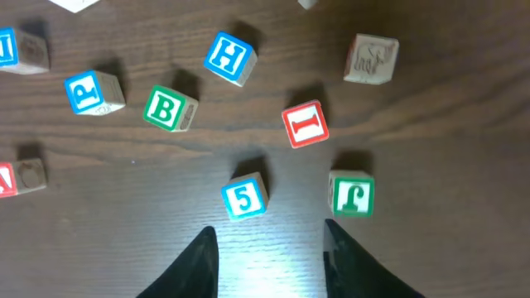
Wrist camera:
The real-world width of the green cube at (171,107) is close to 4 cm.
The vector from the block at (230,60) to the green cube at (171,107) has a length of 6 cm.
